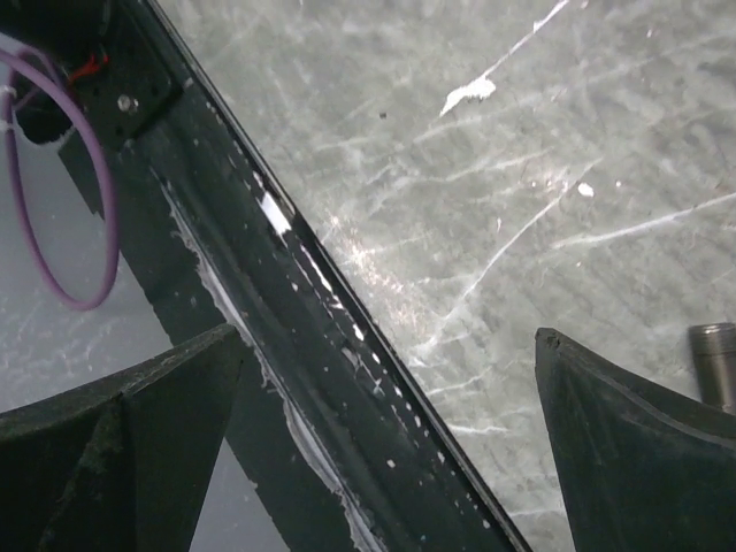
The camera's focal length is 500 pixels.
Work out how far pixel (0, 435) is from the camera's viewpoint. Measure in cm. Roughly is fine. 7 centimetres
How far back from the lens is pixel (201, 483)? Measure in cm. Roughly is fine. 12 centimetres
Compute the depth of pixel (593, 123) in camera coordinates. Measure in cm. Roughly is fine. 24 centimetres
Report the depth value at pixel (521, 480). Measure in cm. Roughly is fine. 25 centimetres
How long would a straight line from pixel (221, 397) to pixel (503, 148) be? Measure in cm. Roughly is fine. 20 centimetres
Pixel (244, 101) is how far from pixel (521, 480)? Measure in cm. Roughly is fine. 28 centimetres
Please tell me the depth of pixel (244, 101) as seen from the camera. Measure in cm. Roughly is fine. 33 centimetres
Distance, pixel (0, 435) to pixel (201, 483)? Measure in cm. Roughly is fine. 6 centimetres
